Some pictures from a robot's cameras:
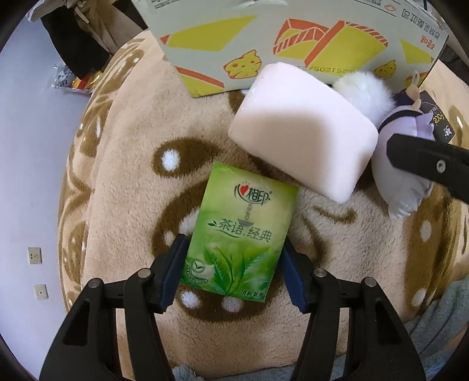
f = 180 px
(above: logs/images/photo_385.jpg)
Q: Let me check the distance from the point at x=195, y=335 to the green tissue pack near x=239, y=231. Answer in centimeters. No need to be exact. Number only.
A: 11
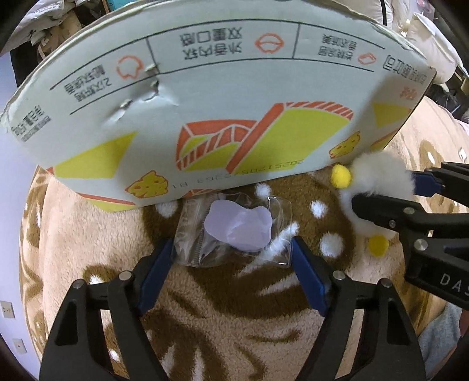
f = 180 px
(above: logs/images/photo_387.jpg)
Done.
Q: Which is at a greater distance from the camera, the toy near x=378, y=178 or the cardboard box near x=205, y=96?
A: toy
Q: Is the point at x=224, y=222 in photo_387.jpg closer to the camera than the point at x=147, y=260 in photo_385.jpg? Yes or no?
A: yes
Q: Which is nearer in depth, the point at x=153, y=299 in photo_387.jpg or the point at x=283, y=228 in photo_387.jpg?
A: point at x=153, y=299 in photo_387.jpg
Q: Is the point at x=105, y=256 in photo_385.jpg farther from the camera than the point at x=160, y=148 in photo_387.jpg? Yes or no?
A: yes
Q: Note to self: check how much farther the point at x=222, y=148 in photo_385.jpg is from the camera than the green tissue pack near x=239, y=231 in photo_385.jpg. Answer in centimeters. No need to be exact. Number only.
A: 4
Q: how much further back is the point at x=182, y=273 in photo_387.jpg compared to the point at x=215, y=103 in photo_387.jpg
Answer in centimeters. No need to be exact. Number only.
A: 5
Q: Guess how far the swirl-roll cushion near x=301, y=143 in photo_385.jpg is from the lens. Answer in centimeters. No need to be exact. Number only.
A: 8
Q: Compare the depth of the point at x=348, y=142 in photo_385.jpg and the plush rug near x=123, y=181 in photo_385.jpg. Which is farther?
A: plush rug near x=123, y=181 in photo_385.jpg
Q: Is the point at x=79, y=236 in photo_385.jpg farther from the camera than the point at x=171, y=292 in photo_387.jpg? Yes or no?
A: yes
